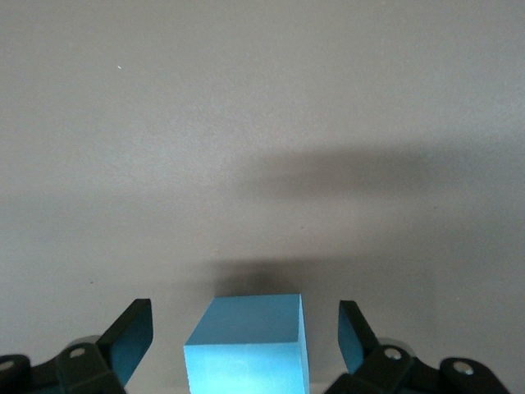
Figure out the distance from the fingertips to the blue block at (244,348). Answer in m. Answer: 0.016 m
